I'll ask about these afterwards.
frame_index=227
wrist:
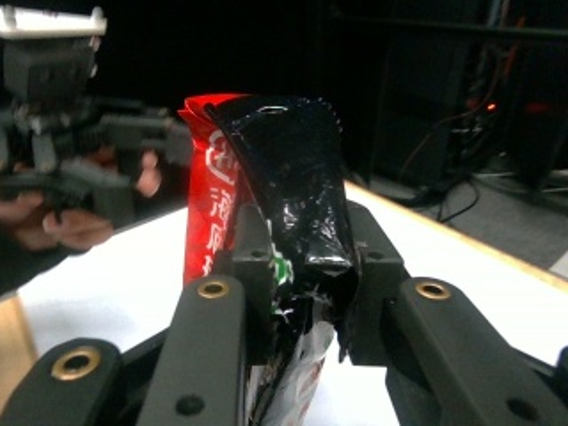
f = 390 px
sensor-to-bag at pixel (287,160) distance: 9.7 centimetres
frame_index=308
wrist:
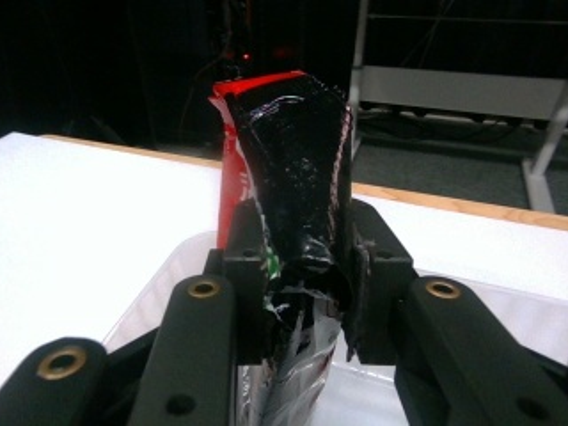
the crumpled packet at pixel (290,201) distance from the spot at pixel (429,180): 171.3 centimetres
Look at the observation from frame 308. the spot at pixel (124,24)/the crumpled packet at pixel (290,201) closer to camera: the crumpled packet at pixel (290,201)
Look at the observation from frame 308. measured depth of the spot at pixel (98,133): 162.2 centimetres
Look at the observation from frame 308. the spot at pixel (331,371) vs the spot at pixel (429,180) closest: the spot at pixel (331,371)
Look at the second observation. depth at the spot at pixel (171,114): 167.1 centimetres
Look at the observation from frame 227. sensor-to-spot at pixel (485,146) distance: 205.8 centimetres
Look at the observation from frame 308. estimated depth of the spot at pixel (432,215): 40.2 centimetres
